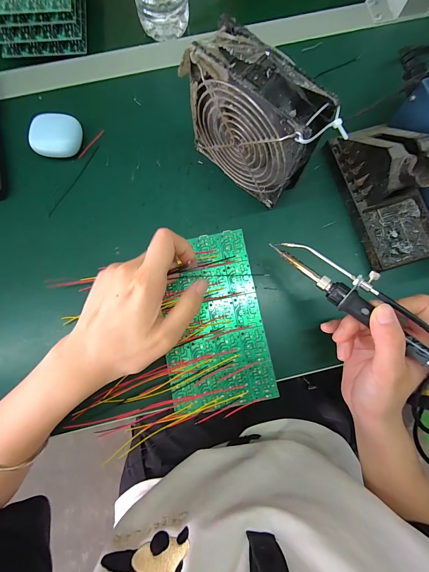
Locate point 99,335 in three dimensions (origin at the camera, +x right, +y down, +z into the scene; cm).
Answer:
(-8.3, 3.6, 20.0)

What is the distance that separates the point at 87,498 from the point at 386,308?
1149 mm

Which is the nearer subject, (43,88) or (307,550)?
(307,550)

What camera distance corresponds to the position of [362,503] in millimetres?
255

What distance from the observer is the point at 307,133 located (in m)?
0.200

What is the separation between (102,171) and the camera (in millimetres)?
321

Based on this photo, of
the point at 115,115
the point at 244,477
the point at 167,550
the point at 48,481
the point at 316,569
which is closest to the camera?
the point at 316,569

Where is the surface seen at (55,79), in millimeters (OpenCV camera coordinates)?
(-196, -254, 338)

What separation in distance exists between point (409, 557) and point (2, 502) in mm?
332

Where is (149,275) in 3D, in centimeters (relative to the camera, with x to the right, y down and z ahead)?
(-4.7, -0.8, 19.9)

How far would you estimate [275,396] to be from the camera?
268mm

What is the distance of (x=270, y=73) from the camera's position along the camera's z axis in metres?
0.207

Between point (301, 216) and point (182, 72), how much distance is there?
186mm

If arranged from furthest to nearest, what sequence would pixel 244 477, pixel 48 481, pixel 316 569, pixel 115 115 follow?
pixel 48 481 > pixel 115 115 > pixel 244 477 > pixel 316 569

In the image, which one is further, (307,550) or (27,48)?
(27,48)

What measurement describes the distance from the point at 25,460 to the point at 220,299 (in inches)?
8.39

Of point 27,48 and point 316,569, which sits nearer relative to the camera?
point 316,569

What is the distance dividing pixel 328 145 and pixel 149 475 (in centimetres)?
48.4

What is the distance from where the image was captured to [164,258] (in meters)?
0.205

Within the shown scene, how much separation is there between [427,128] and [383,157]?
6.8 cm

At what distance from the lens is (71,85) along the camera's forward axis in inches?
13.41

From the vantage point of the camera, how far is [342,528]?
228 mm

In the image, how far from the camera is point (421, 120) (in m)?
0.279
